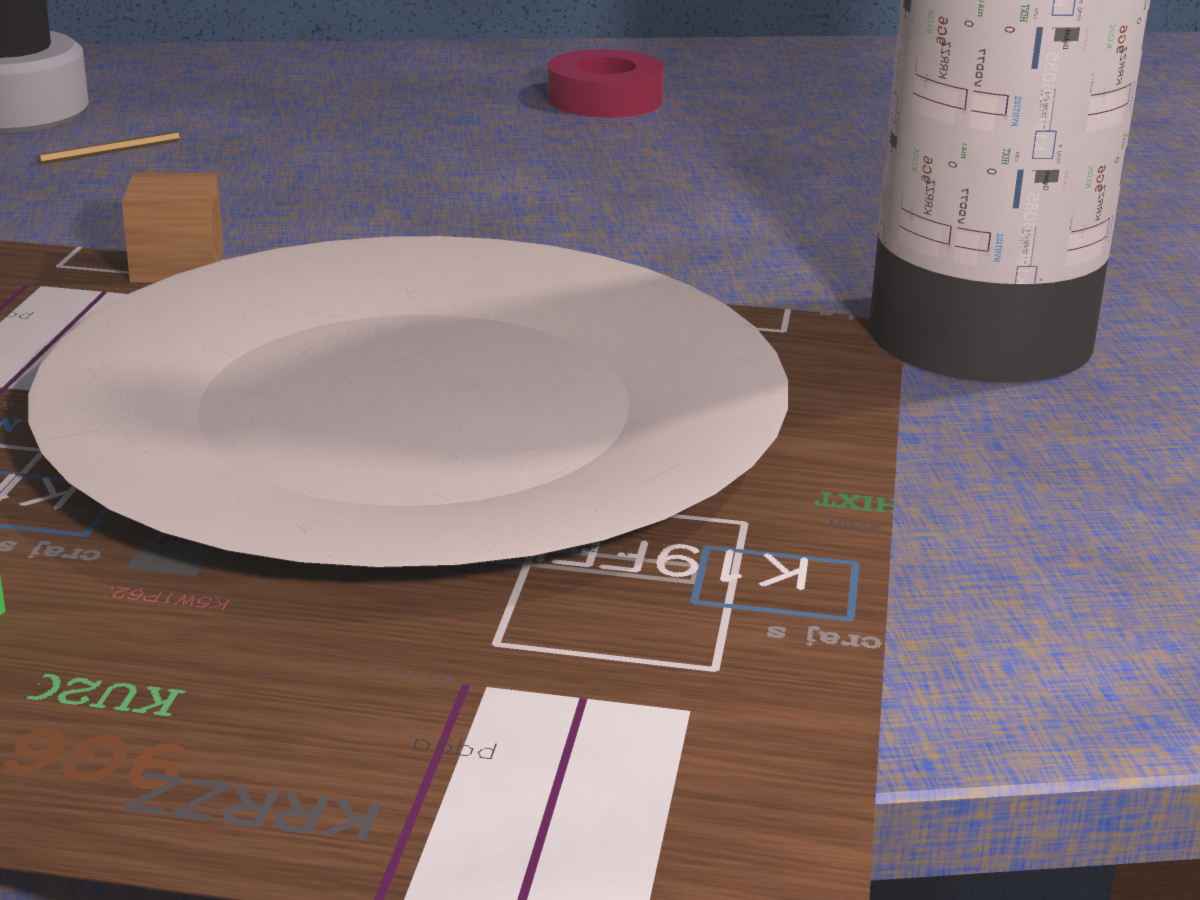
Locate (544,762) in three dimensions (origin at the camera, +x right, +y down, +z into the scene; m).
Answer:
(-0.015, 0.082, 0.491)

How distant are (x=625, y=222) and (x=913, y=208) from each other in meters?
0.186

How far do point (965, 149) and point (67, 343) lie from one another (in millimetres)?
331

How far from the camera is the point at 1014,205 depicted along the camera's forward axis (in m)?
0.670

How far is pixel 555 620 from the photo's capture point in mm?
551

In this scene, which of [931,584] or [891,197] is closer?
[931,584]

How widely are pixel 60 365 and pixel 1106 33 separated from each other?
0.384 meters

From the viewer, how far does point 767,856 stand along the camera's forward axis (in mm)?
460

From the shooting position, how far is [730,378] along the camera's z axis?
2.202 feet

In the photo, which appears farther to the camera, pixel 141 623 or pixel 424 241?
pixel 424 241

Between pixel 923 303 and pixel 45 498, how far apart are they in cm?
32.3

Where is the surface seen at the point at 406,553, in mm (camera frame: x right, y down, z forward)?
(-57, 31, 555)

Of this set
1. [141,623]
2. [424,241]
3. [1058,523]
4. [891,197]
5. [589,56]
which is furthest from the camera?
[589,56]

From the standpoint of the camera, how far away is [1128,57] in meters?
0.660

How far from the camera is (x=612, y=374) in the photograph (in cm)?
69.2

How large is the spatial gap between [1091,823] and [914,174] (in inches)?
10.91

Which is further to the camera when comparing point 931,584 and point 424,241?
point 424,241

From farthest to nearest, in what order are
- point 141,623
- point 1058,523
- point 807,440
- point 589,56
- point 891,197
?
point 589,56 → point 891,197 → point 807,440 → point 1058,523 → point 141,623

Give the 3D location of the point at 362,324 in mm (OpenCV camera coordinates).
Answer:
(-92, -49, 727)

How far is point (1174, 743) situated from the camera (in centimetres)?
50.6

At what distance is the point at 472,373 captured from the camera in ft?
2.263

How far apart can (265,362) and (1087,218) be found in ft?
1.004

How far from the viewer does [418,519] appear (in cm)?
58.2
